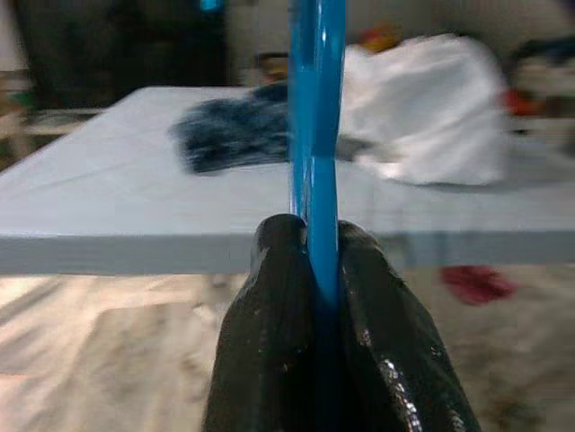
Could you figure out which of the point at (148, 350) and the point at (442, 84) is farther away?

The point at (148, 350)

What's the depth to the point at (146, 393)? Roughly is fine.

91 cm

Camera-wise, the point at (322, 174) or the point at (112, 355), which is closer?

The point at (322, 174)

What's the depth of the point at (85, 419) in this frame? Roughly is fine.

86 cm

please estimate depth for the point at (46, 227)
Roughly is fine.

30 cm

